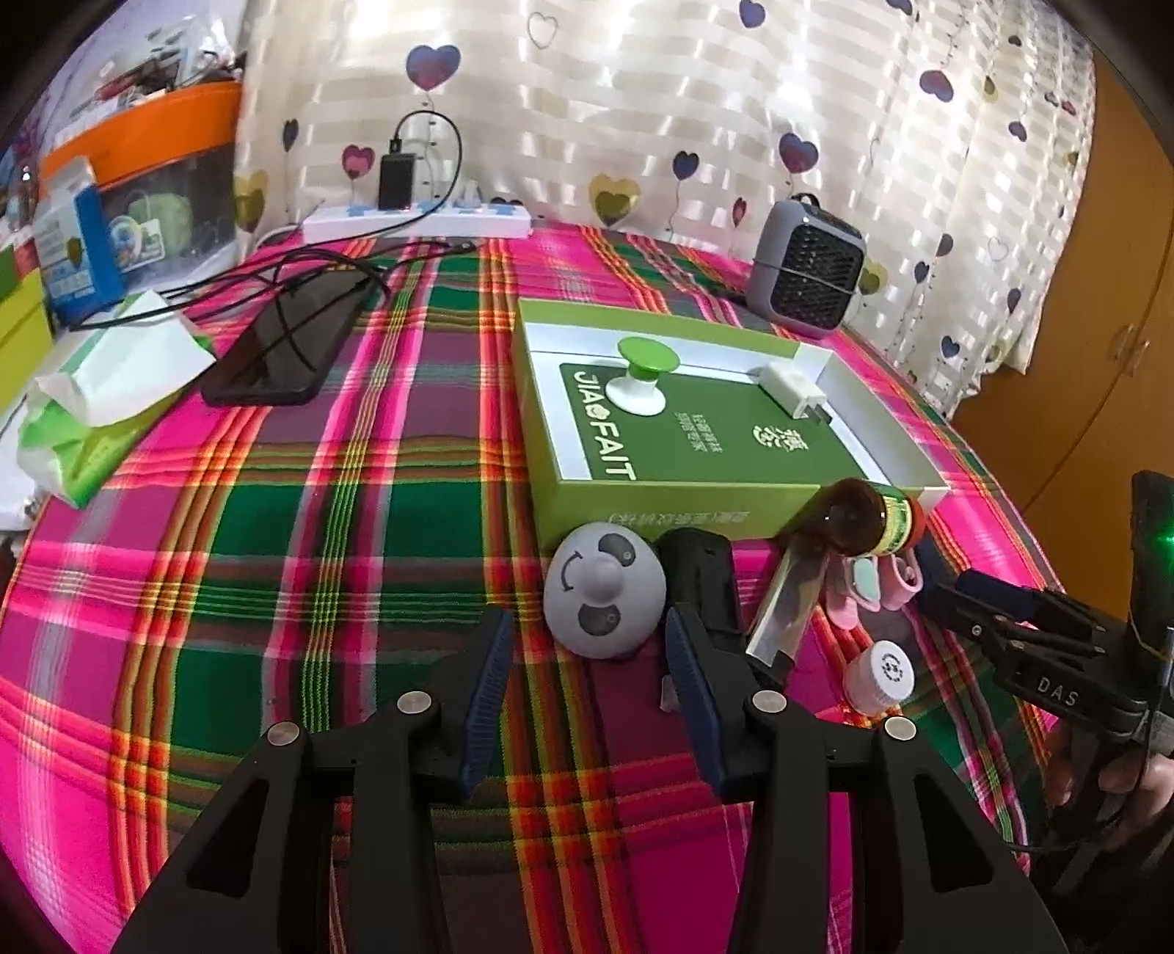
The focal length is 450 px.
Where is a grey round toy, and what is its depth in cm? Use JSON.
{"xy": [605, 577], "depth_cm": 13.7}
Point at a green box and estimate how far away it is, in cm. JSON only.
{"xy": [723, 461], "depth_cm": 22.1}
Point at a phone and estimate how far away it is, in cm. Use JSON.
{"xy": [279, 362], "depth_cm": 19.7}
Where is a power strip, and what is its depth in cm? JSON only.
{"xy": [495, 220], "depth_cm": 40.7}
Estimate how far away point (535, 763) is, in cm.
11.3
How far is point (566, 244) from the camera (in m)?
0.448
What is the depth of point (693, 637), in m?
0.099
